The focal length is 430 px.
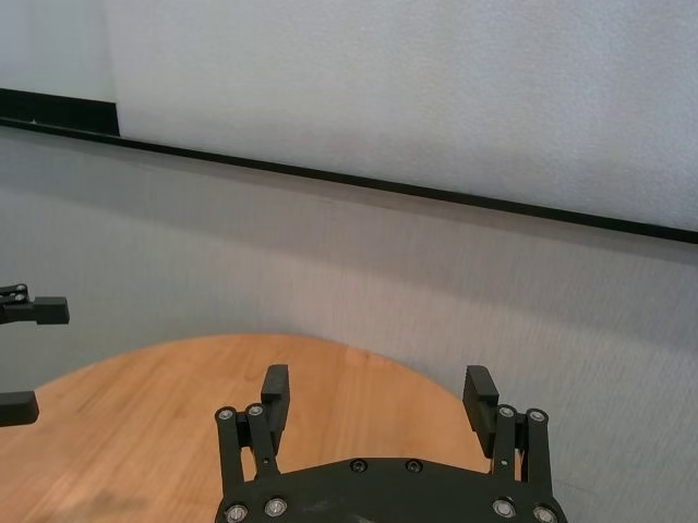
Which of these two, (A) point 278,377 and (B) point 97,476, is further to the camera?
(B) point 97,476

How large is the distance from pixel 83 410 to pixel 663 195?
2.049 ft

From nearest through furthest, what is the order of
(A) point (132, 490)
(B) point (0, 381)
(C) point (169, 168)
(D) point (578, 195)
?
1. (A) point (132, 490)
2. (D) point (578, 195)
3. (C) point (169, 168)
4. (B) point (0, 381)

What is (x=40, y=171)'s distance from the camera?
73.2cm

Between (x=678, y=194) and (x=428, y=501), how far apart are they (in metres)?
0.417

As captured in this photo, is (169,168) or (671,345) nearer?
(671,345)

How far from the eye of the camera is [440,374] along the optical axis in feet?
1.888

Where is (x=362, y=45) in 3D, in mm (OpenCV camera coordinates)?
(14, -228, 446)

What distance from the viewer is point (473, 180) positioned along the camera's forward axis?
1.482 feet

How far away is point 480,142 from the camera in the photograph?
17.16 inches

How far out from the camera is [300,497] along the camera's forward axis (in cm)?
10.2

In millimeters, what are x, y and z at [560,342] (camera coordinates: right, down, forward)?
(245, 91, 497)

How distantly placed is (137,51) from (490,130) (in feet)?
1.497

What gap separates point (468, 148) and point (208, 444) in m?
0.404

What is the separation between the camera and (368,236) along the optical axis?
0.543m

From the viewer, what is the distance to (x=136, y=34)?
0.545 meters

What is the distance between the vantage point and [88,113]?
0.624 m

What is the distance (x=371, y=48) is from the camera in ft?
1.457

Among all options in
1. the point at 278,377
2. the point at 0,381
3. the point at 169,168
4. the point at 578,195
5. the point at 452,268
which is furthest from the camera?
the point at 0,381

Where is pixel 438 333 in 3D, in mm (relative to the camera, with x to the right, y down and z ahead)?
(116, 90, 555)

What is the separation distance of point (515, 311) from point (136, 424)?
44.0cm

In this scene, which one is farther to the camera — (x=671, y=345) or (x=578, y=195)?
(x=671, y=345)

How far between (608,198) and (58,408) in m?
0.610
